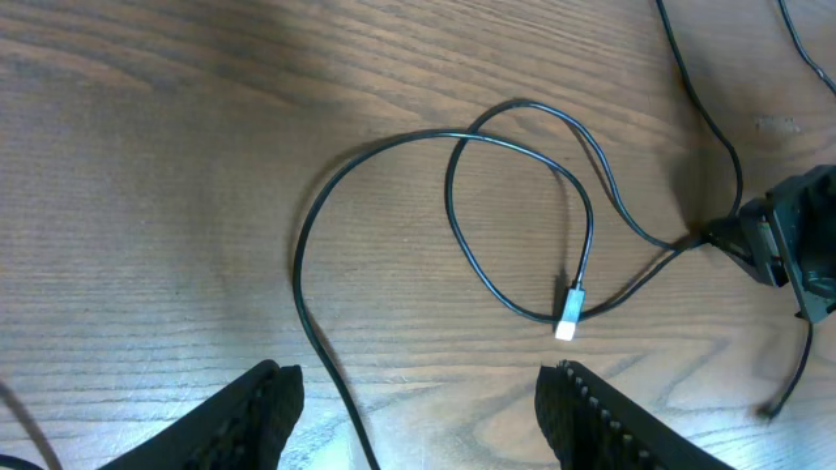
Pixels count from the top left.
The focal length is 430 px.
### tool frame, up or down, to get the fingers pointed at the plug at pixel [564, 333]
down

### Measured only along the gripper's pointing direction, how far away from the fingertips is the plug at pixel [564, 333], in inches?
7.4

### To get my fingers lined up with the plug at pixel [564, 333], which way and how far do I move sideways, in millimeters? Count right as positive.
111

